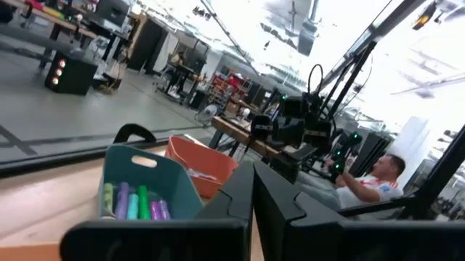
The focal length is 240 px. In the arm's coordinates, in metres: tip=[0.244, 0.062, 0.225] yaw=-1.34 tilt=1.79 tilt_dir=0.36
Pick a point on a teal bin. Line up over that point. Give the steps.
Teal bin: at (158, 173)
Going straight down, the gripper lands: below the image
Offset right in the image: about -0.091 m
Offset up in the image: about 0.341 m
Image right, in the arm's axes = (cos(yaw), sin(yaw)) = (cos(-1.34), sin(-1.34)) = (0.229, -0.973)
Image up, in the arm's axes = (-sin(yaw), cos(yaw)) = (0.973, 0.229)
Move = offset right * image right + offset up * image up = -0.091 * (0.229, -0.973) + 0.341 * (0.973, 0.229) = (0.311, 0.167) m
New position = tip + move = (0.244, 0.062) + (0.311, 0.167) = (0.555, 0.229) m
Distance to move = sqrt(0.311^2 + 0.167^2) = 0.353 m
Lined up before the move (within 0.02 m)? 0.353 >= 0.02, so no
